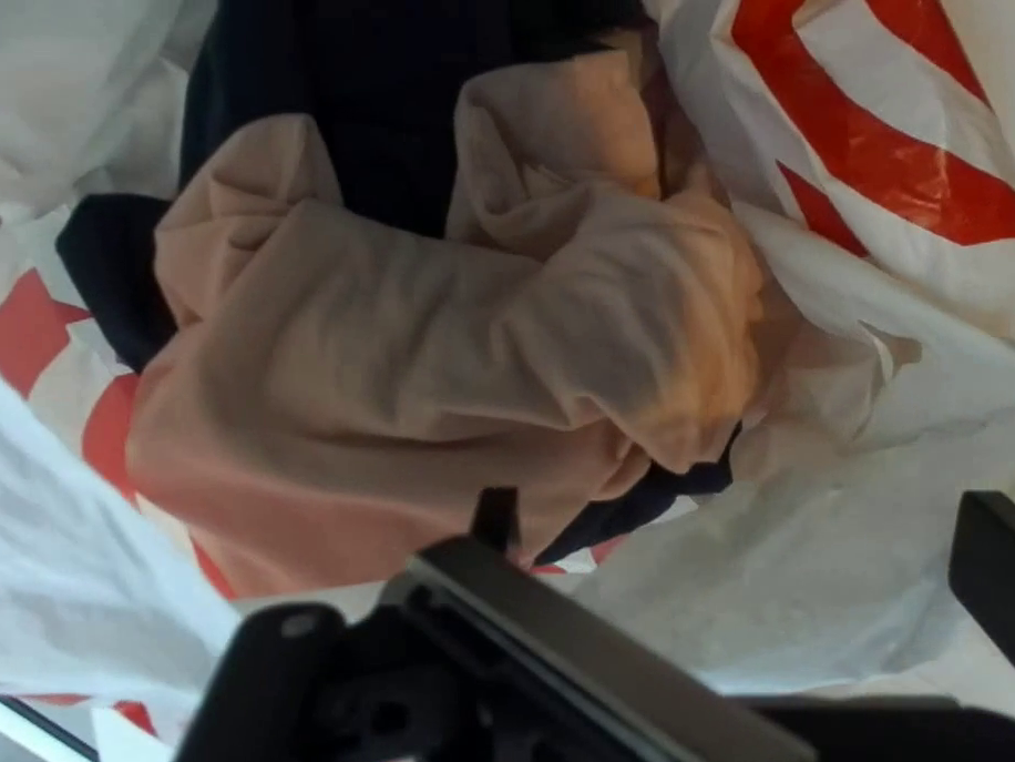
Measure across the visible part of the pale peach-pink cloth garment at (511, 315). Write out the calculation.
True size ≈ 19.2 cm
Edges: (139, 393), (756, 265)
Apparent size = sqrt((756 - 139)^2 + (393 - 265)^2) = 630 px
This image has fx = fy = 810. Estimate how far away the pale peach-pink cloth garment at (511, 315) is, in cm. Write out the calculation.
Distance from the camera = focal length * true size / apparent size = 810 * 19.2 / 630 = 24.7 cm
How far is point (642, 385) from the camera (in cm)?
24.2
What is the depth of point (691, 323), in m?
0.251
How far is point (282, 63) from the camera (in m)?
0.245
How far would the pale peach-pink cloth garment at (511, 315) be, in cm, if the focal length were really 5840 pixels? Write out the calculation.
Distance from the camera = focal length * true size / apparent size = 5840 * 19.2 / 630 = 178.0 cm
